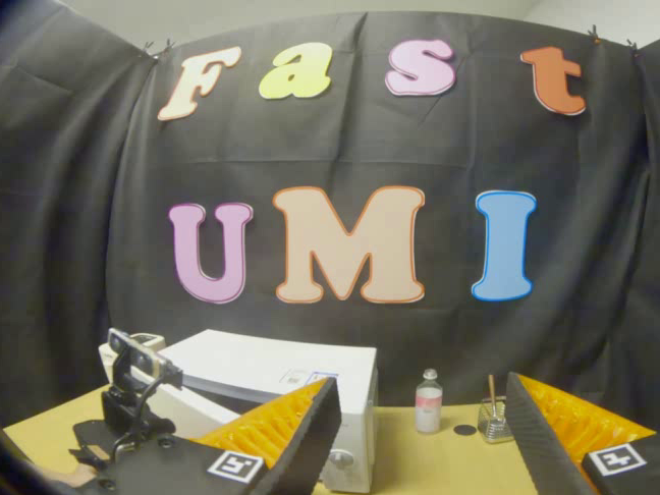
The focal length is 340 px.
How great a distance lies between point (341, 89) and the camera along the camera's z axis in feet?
2.680

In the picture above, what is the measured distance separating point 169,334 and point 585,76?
5.190 feet

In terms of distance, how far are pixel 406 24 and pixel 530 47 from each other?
0.399 m

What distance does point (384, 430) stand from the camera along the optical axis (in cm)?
68.4

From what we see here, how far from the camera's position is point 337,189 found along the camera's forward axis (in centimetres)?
82.8

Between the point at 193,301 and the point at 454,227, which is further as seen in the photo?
the point at 193,301

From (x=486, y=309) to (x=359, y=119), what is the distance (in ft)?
2.185

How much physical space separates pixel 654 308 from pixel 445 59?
1016 millimetres

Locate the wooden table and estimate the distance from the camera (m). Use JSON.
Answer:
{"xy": [458, 490], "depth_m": 0.426}

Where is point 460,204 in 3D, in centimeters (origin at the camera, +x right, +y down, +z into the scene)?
(32.4, -12.5, 76.4)

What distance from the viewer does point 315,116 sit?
0.831 metres

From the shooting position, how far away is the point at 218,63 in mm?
914

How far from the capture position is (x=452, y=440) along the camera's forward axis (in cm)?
60.6

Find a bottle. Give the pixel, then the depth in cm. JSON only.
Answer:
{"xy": [428, 401], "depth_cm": 63.9}

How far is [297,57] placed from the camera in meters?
0.860

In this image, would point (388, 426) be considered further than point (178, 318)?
No

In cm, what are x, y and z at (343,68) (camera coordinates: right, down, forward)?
(0.4, -57.8, 81.5)

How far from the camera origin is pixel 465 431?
63.3 cm
